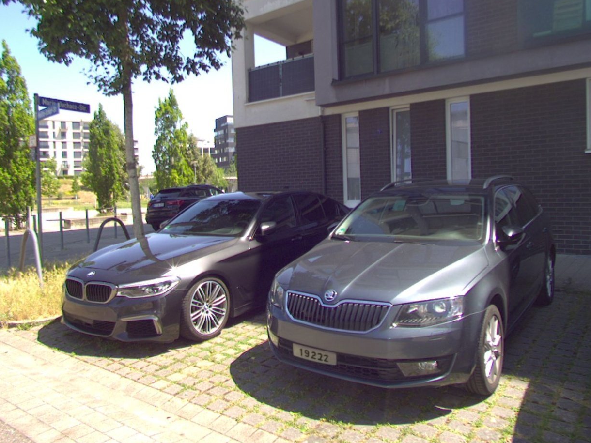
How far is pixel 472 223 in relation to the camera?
16.4 feet

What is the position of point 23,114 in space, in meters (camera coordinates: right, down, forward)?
(-11.17, -4.29, 18.96)

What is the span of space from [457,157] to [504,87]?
156 cm

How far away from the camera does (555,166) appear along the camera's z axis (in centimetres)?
909

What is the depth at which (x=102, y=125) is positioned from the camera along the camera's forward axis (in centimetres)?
2864

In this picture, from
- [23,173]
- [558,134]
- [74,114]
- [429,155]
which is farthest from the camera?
[23,173]

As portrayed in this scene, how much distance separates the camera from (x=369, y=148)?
11154 millimetres

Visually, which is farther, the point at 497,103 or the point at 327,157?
the point at 327,157

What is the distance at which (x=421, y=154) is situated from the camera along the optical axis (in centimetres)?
1045

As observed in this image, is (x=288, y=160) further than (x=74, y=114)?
Yes

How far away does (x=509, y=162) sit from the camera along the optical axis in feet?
31.1

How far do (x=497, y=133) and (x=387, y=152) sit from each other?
2298mm

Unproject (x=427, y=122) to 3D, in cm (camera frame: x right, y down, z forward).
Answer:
(277, -204, 1034)

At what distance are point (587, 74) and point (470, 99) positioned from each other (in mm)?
2005

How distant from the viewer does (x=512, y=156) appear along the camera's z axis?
943cm

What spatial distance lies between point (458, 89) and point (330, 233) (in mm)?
6286

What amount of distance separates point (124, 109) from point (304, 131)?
5.38 m

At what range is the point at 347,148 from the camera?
1169cm

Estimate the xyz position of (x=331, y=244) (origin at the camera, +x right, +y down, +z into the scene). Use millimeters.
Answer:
(326, 203, 4550)

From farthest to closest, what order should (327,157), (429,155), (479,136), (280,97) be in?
(280,97) → (327,157) → (429,155) → (479,136)

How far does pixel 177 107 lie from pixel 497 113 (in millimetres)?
21075

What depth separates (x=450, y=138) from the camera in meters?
10.2

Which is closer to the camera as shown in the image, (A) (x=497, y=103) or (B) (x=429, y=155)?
(A) (x=497, y=103)
